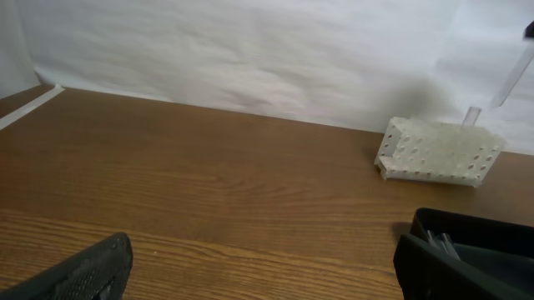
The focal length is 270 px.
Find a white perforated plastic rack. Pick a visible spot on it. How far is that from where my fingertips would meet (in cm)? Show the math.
Where the fingertips would meet: pixel (262, 250), depth ~ 9.7 cm
White perforated plastic rack: pixel (432, 151), depth ~ 43.7 cm
Ahead = object depth - fingertip depth = 43.7 - 9.7 = 34.0 cm
Right of the fingertips ~ 27.8 cm
Down from the fingertips ~ -3.5 cm
Total distance = sqrt(ahead**2 + right**2 + down**2) = sqrt(34.0**2 + 27.8**2 + (-3.5)**2) = 44.1 cm
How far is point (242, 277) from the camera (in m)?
0.27
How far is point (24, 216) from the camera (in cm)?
30.5
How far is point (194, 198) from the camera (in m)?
0.36
